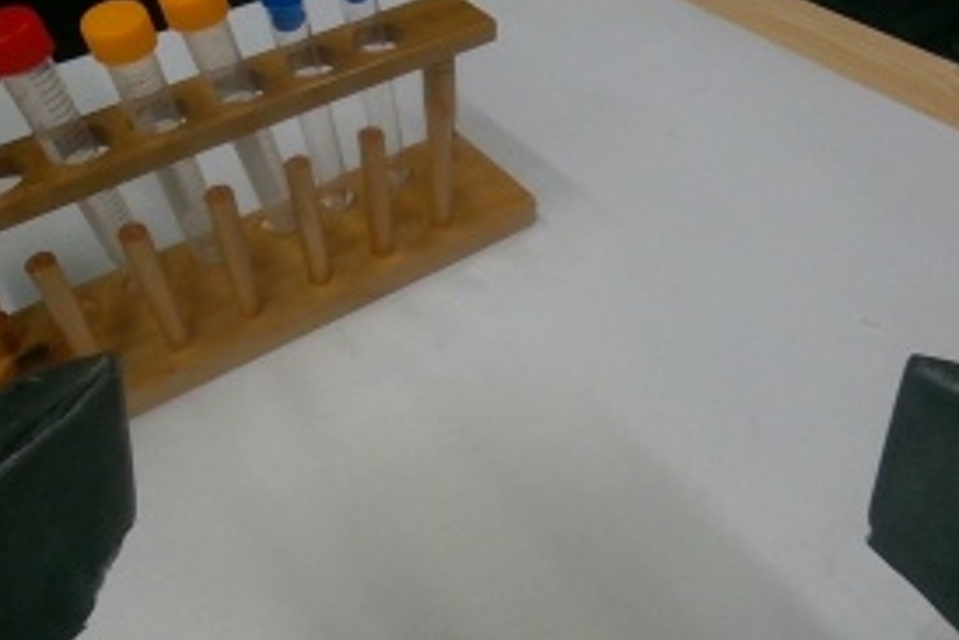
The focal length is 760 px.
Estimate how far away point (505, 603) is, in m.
0.23
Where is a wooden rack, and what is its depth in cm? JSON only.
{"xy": [190, 316], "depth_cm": 30.2}
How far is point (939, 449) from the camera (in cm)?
7.6
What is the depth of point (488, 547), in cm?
24.6
